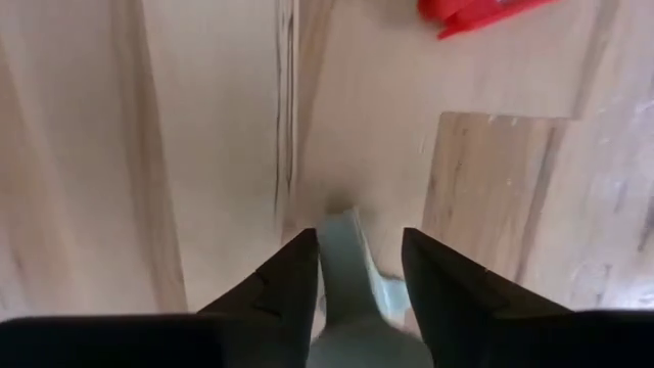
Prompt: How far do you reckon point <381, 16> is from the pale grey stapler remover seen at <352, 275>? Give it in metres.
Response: 0.073 m

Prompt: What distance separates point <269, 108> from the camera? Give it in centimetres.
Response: 10.0 cm

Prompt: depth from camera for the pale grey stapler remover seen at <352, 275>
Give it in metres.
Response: 0.097 m

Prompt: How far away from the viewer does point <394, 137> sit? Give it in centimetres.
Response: 10.3 cm

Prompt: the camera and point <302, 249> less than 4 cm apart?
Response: No

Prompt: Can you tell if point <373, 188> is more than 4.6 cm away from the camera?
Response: Yes

